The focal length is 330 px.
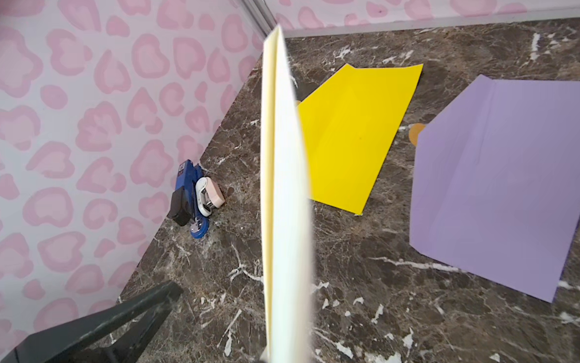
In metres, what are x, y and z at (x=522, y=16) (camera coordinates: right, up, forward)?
(0.290, 0.192, 0.442)

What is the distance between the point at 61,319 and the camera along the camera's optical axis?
57.6cm

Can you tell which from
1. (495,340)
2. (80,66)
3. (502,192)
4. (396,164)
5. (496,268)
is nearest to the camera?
(495,340)

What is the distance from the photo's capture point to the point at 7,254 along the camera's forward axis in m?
0.50

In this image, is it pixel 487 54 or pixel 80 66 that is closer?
pixel 487 54

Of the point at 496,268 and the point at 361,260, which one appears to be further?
the point at 361,260

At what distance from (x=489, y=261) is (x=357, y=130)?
0.756 ft

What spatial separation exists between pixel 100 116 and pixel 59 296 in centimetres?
31.3

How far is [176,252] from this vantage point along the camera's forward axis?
56.5 centimetres

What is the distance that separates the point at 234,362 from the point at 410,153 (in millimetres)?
334

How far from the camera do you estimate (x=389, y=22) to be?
0.59 m

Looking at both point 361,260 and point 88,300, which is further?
point 88,300

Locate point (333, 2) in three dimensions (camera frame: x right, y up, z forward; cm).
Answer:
(7.6, 30.1, 61.2)

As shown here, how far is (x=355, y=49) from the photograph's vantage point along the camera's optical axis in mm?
571

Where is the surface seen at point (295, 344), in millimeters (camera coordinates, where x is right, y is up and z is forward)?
(1, -31, 66)

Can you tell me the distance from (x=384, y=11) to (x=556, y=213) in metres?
0.40

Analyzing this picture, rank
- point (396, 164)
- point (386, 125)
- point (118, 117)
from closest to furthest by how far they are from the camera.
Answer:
1. point (396, 164)
2. point (386, 125)
3. point (118, 117)

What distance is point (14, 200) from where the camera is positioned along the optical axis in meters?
0.49

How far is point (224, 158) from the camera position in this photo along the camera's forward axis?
0.61 m

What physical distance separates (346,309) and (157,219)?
456 mm

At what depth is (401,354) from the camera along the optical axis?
0.33 metres

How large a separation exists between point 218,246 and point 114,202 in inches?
9.46

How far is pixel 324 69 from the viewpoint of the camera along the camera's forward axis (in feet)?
1.93
